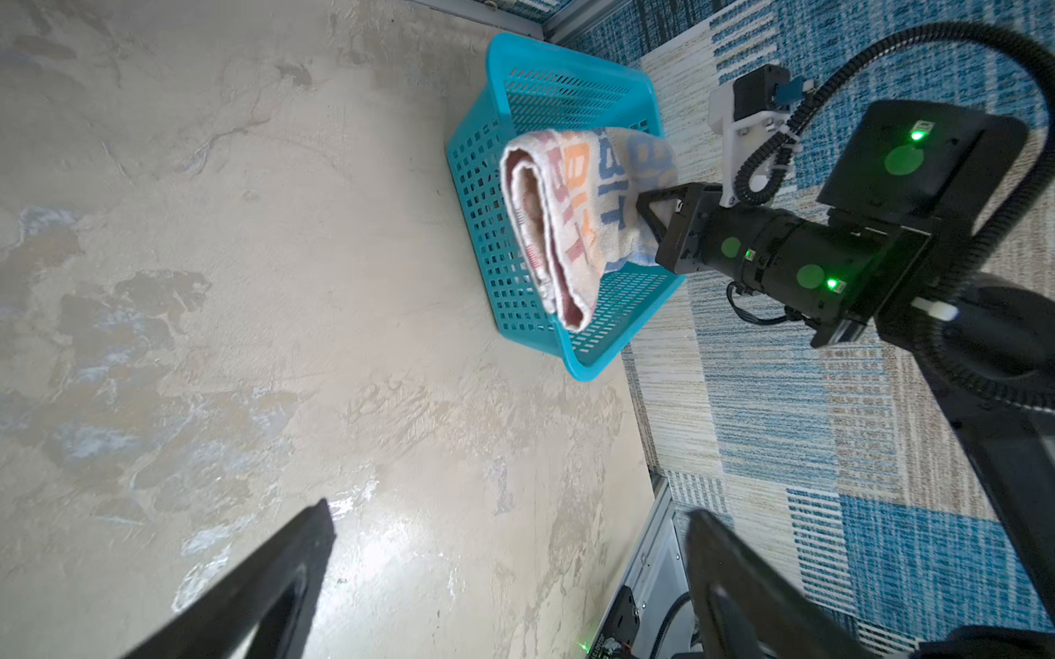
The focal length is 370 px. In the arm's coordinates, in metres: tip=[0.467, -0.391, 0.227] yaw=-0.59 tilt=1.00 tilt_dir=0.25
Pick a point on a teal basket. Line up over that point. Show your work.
Teal basket: at (514, 297)
Spot straight below the gripper: (269, 455)
Error right in the image ≈ 0.170 m
Error up in the image ≈ 0.120 m
Image right, in the arm's axes = (cos(yaw), sin(yaw)) = (cos(-0.59), sin(-0.59)) = (0.831, -0.556)
Image up, in the arm's axes = (-sin(yaw), cos(yaw)) = (0.556, 0.831)
Move = error right × image right + error up × image up = 0.170 × (0.831, -0.556) + 0.120 × (0.556, 0.831) = (0.208, 0.005) m
Target = tip + move = (0.467, -0.391) + (0.208, 0.005) = (0.675, -0.386) m
Length of the move = √(0.208² + 0.005²) = 0.208 m
Lined up before the move (within 0.02 m)? 0.208 ≥ 0.02, so no
